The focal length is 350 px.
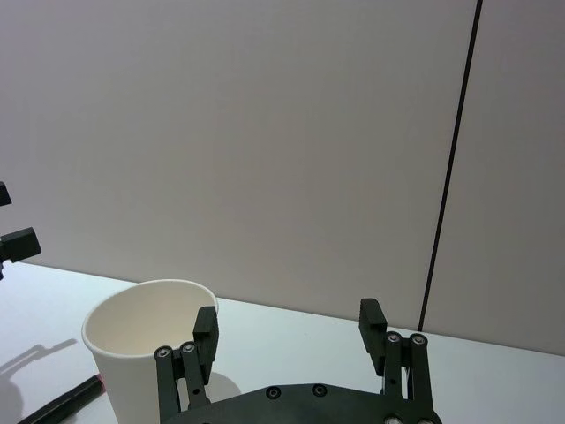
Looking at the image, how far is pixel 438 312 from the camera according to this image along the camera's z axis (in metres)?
0.377

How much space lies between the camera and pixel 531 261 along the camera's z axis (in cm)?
32.7

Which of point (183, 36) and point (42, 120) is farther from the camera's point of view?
point (42, 120)

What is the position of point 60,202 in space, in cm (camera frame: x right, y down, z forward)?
(-30.7, -1.4, 48.1)

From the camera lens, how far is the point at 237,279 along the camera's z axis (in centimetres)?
44.0

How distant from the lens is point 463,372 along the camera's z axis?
1.114 ft

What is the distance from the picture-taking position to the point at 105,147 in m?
0.423

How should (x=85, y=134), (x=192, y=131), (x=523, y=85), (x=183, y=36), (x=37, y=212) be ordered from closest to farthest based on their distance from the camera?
1. (x=523, y=85)
2. (x=183, y=36)
3. (x=192, y=131)
4. (x=85, y=134)
5. (x=37, y=212)

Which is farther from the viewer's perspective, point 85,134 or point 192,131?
point 85,134

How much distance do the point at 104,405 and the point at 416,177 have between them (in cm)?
35.0

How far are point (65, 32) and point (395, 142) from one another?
37.5 cm

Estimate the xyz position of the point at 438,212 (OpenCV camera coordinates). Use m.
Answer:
(0.153, 0.000, 0.336)

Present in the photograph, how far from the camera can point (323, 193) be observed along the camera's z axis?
0.363 meters

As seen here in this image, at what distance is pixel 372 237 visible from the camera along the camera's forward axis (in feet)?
1.201

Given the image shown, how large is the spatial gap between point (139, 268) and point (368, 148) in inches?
13.60

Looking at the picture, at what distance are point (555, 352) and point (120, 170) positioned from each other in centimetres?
52.6

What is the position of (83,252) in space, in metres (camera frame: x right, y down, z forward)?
(-0.287, 0.058, 0.504)

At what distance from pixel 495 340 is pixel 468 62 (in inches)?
11.25

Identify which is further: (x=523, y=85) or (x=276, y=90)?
(x=276, y=90)

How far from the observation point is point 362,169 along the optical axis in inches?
13.45

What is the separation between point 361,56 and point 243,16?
0.381 ft

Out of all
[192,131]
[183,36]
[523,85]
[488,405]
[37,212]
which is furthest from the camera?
[37,212]

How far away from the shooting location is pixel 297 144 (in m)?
0.352
